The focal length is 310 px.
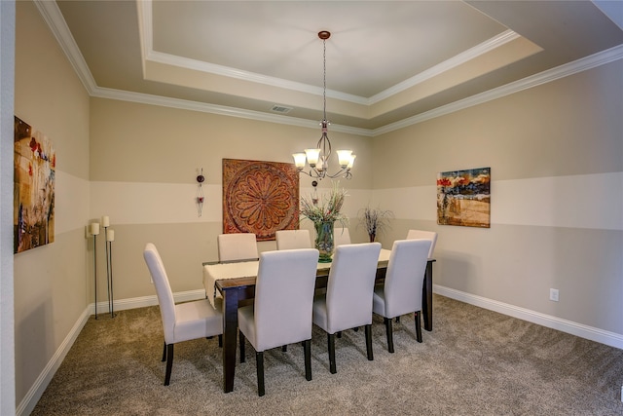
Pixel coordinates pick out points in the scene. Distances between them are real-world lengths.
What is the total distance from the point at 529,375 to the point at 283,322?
1.90 meters

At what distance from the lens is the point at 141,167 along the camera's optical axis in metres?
3.83

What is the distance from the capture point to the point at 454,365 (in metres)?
2.46

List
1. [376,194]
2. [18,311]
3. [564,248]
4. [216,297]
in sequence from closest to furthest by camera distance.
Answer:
[18,311] → [216,297] → [564,248] → [376,194]

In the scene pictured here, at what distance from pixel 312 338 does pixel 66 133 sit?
2.92 m

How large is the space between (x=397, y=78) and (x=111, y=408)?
14.1 feet

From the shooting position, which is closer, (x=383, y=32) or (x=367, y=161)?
(x=383, y=32)

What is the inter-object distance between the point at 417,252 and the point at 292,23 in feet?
7.68

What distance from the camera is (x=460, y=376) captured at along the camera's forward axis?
2311 millimetres

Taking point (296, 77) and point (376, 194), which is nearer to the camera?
point (296, 77)

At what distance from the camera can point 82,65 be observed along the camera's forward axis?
2.94 metres

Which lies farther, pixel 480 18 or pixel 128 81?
pixel 128 81

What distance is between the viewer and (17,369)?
1760 millimetres

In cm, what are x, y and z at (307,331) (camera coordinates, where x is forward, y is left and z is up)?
(226, 3, -91)

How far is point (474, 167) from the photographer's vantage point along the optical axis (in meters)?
3.89

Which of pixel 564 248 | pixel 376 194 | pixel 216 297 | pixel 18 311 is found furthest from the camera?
pixel 376 194

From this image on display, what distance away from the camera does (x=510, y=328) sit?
3.17 m

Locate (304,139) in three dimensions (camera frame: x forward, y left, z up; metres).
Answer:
(4.89, 0.12, 1.09)

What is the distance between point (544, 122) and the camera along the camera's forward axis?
3.24 m

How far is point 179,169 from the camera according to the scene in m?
4.03

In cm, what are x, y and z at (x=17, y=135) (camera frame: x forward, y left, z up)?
(171, 164, 40)

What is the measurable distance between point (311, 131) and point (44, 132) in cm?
343

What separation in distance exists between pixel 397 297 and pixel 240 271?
1.39m
